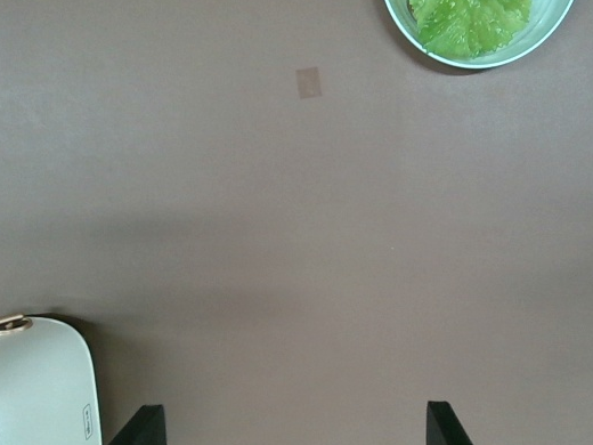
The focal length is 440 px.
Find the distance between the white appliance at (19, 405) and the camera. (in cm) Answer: The white appliance at (19, 405) sits about 41.5 centimeters away.
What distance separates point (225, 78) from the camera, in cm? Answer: Depth: 47.6 centimeters.
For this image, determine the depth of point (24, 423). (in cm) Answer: Depth: 41.8 centimeters.
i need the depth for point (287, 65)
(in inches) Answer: 18.5 inches from the camera.
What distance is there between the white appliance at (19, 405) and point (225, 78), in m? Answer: 0.373 meters or so.
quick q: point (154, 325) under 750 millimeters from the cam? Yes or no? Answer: Yes
